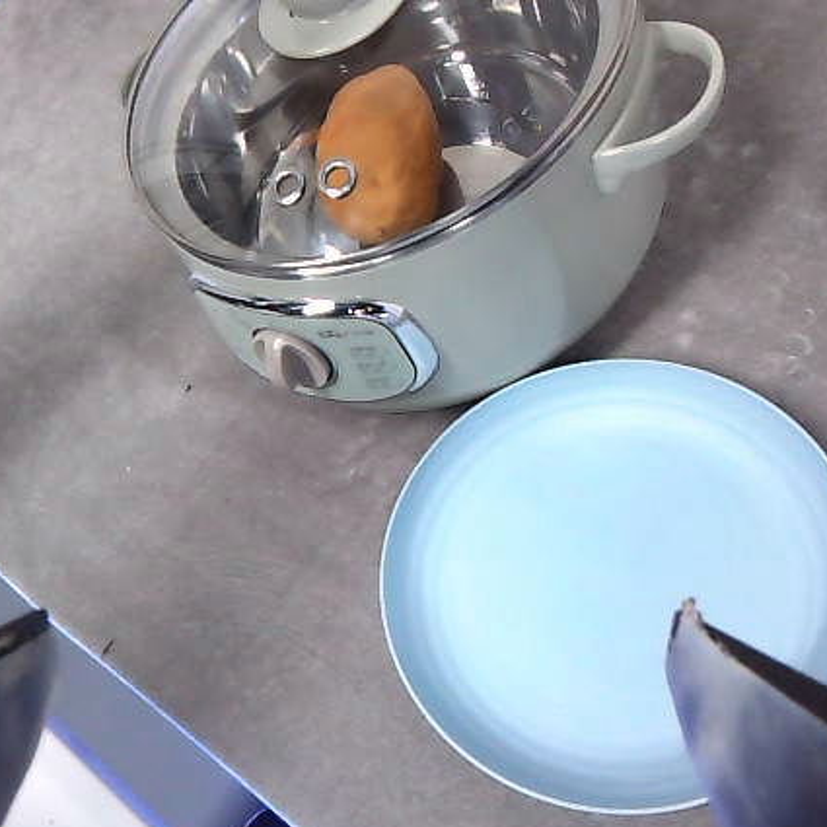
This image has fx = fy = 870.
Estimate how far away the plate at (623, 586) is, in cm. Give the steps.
True size ≈ 20.1 cm
Opposite edges: (435, 727), (806, 431)
Size in pixels = √((806 - 435)² + (727 - 431)²) = 475 px
Depth = focal length · true size / size in pixels = 870 · 20.1 / 475 = 36.8 cm
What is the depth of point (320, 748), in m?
0.411
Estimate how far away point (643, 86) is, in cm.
35.4
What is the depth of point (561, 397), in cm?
42.3
